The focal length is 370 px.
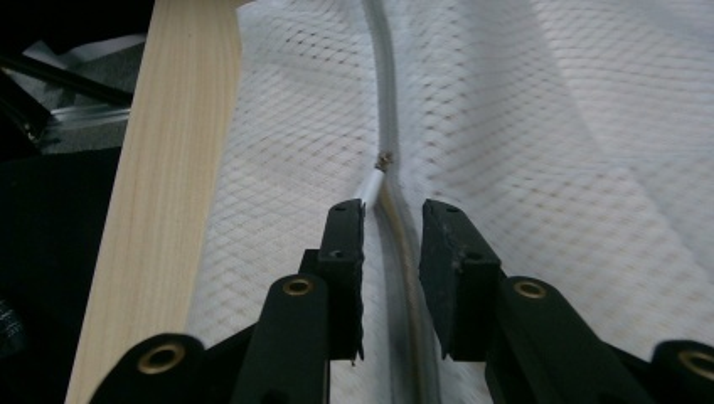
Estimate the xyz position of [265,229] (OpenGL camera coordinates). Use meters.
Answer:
(-0.036, -0.011, -0.146)

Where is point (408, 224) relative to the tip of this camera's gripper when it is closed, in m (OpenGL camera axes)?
(0.009, -0.001, -0.011)

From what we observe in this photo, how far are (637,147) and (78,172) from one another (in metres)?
0.313

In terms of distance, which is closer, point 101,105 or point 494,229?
point 494,229

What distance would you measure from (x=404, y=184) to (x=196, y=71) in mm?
160

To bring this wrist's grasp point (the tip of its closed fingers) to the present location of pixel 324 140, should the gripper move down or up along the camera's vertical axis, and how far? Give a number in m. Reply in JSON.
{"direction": "up", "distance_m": 0.034}

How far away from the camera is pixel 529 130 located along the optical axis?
165 mm

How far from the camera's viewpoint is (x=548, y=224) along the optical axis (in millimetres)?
133

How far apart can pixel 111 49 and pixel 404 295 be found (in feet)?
4.981

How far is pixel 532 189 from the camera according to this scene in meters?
0.146

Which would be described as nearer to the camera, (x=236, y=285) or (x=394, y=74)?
(x=236, y=285)

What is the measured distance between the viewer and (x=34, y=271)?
0.201 m

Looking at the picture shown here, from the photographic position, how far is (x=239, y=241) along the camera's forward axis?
0.147 metres

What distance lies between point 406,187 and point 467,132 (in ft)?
0.111

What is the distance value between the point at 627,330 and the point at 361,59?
138mm

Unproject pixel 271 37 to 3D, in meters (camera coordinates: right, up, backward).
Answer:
(-0.040, 0.079, -0.175)

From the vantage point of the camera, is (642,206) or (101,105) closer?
(642,206)

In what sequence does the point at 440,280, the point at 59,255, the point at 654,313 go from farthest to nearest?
the point at 59,255 → the point at 654,313 → the point at 440,280

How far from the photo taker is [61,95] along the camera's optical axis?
1.220 m

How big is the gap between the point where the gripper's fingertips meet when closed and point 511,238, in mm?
51

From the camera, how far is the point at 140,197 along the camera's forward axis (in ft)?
0.577

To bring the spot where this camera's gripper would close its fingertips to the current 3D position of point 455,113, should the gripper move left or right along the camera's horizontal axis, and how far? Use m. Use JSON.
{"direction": "right", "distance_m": 0.029}

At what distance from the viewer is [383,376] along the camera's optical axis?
0.101m

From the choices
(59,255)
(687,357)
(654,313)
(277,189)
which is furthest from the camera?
(59,255)

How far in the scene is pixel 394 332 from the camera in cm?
10.5

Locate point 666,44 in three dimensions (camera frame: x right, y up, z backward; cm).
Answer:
(14.8, 7.5, -17.3)

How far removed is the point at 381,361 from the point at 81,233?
20.4 centimetres
